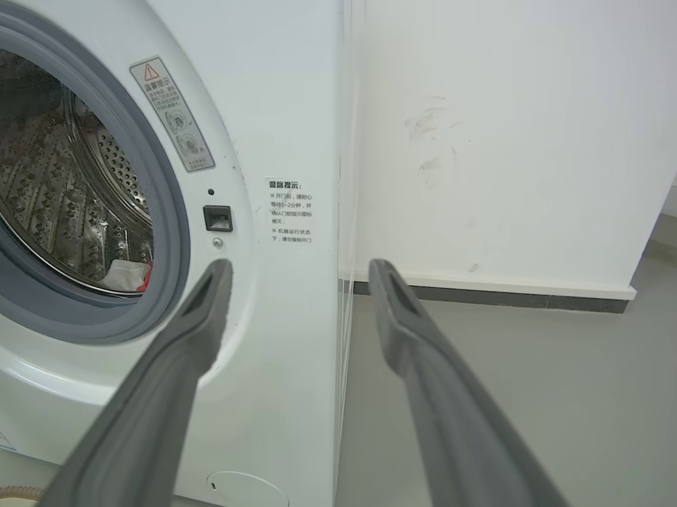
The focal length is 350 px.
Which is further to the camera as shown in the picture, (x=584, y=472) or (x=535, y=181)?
(x=535, y=181)

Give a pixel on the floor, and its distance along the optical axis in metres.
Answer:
(622, 386), 0.739 metres

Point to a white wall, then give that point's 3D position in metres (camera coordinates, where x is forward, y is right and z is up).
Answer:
(515, 106), at (0.735, 0.353, 0.297)

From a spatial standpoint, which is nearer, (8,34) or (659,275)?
(8,34)

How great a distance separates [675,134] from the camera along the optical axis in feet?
2.389

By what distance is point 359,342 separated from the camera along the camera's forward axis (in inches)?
32.75

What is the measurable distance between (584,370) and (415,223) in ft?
1.529

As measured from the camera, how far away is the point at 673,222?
124.2cm

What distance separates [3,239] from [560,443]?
915 millimetres

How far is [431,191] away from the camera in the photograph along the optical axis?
0.839 metres

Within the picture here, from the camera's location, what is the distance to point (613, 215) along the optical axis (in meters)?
0.818

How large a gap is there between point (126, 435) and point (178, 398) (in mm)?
12

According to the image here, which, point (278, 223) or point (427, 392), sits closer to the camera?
point (427, 392)

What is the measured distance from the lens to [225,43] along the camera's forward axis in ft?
0.636

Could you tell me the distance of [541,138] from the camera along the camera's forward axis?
75.8 centimetres

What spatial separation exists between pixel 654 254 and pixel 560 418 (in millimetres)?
822

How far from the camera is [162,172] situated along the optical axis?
10.13 inches

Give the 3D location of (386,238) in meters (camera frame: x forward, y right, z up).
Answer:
(0.912, 0.118, 0.040)

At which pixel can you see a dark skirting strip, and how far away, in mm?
(479,298), 956 mm

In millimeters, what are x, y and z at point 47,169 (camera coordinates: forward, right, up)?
(540, -508, 149)
